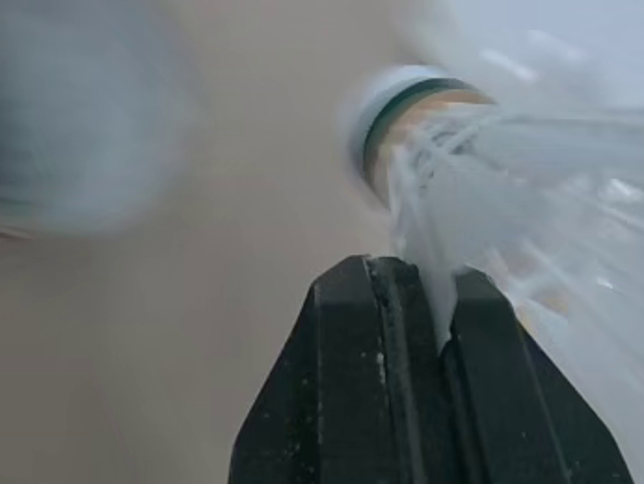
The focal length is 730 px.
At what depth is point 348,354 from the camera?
0.226ft

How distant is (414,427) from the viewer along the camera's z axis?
6.4cm

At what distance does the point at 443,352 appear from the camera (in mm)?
72

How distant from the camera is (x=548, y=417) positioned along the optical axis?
2.54 inches

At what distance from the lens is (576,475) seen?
61 mm

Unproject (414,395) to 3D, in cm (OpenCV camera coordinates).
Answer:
(0.8, 1.4, 6.7)

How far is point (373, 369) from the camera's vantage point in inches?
2.65

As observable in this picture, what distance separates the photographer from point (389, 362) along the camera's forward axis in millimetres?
69

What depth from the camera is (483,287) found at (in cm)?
7.9

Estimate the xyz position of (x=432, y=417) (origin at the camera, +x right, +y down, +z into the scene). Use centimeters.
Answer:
(1.0, 1.6, 6.5)

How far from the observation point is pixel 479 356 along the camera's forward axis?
0.069 meters

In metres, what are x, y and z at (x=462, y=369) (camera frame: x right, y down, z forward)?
(0.013, 0.012, 0.068)
